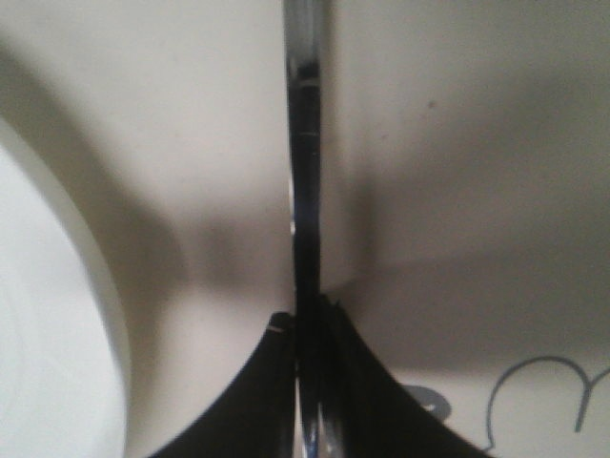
Distance of the spot at pixel column 244, row 345 from camera < 10 inches? (yes/no)
yes

Tell me the distance from the viewpoint to the spot at pixel column 396, row 345. No need to be exact.
5 inches

Let me know the depth of the spot at pixel column 368, row 372. No need to be exact.
3 inches

